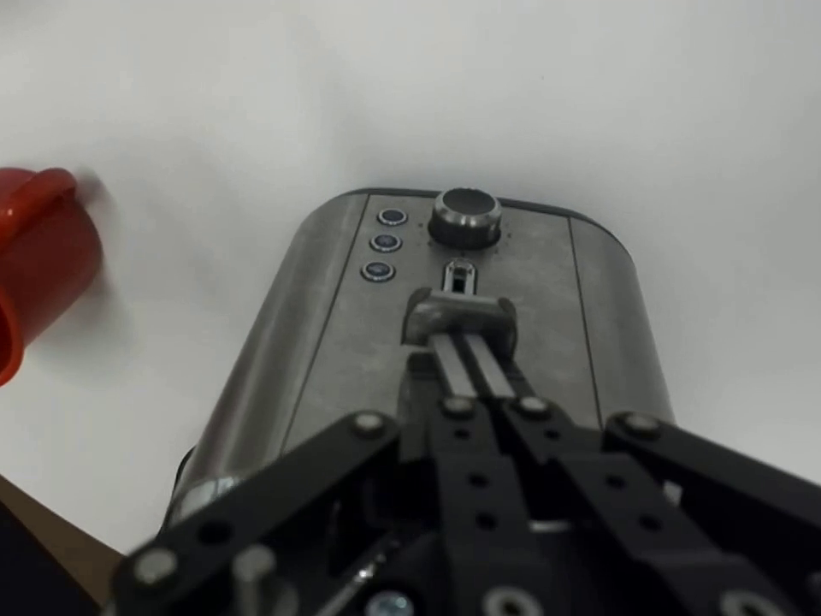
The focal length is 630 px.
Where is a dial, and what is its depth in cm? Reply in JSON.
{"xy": [466, 220], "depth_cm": 23.0}
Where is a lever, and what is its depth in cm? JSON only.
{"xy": [458, 312], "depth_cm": 17.3}
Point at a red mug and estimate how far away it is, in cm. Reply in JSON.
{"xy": [39, 257], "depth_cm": 29.8}
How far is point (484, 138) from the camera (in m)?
0.280
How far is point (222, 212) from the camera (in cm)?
32.6
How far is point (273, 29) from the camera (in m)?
0.275
